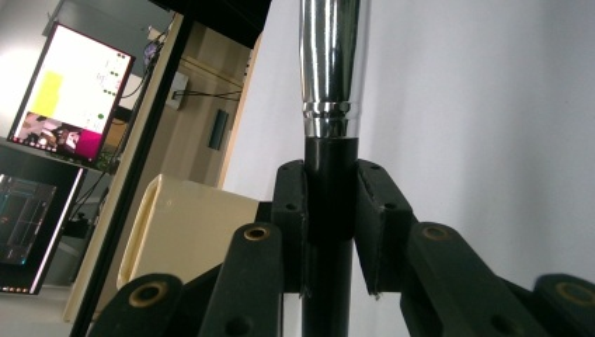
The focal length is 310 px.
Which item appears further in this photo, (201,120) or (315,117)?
(201,120)

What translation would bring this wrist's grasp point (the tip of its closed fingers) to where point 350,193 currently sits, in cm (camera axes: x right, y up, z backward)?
(0.6, 0.0, 2.5)

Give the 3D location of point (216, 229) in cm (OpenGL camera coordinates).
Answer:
(-5.6, -4.2, -21.1)

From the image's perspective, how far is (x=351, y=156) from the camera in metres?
0.088

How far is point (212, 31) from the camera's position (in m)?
1.590

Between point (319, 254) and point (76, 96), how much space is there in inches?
71.56

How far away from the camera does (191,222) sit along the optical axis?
202mm

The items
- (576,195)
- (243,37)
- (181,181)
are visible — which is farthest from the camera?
(243,37)

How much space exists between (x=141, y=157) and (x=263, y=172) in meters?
0.872

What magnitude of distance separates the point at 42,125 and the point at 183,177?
711mm

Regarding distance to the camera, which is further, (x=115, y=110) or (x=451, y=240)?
(x=115, y=110)

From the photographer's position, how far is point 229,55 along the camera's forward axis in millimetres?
1638

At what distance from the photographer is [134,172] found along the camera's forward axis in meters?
1.025

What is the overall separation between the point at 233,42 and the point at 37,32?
6.629 ft

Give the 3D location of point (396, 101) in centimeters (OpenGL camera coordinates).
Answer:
(6.5, 4.4, -20.0)

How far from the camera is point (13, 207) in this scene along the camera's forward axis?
1.346 metres

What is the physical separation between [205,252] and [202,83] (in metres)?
1.468

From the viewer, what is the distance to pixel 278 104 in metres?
0.364

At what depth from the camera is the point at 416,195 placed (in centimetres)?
16.5

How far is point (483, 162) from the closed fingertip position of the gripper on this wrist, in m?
0.081

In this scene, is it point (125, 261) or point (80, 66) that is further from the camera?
point (80, 66)

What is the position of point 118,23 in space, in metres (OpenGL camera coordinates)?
(-1.696, 1.370, -2.852)

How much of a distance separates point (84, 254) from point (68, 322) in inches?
12.04

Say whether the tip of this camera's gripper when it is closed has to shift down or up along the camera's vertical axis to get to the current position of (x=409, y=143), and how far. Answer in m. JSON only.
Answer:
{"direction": "up", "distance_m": 0.022}

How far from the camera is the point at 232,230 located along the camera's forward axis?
0.217 m

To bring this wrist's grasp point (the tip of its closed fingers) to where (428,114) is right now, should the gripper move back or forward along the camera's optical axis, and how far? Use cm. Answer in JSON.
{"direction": "forward", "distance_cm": 6.1}

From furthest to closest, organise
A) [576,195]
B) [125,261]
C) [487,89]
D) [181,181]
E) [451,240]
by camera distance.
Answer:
[125,261], [181,181], [487,89], [576,195], [451,240]
